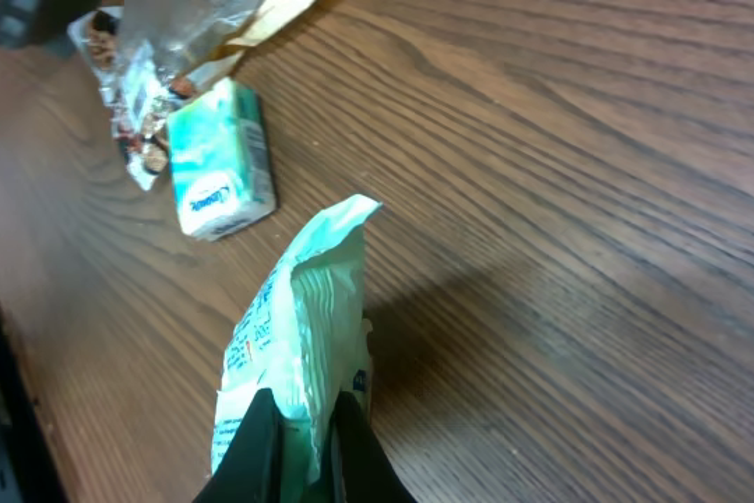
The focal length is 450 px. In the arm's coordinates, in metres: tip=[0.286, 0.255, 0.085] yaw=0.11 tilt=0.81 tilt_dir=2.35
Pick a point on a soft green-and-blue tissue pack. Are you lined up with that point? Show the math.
Soft green-and-blue tissue pack: at (295, 350)
Spot straight below the gripper: (458, 377)
Error right in the image: about 0.002 m
Error up in the image: about 0.014 m
Image right, in the arm's axes = (cos(yaw), sin(yaw)) = (cos(0.11), sin(0.11)) = (0.994, 0.110)
Image up, in the arm's axes = (-sin(yaw), cos(yaw)) = (-0.110, 0.994)
Move = error right * image right + error up * image up = 0.002 * (0.994, 0.110) + 0.014 * (-0.110, 0.994) = (0.000, 0.014) m
Target = tip + move = (0.286, 0.255) + (0.000, 0.014) = (0.286, 0.269) m
Length of the move = sqrt(0.000^2 + 0.014^2) = 0.014 m
Lined up (within 0.02 m)? 0.014 < 0.02, so yes
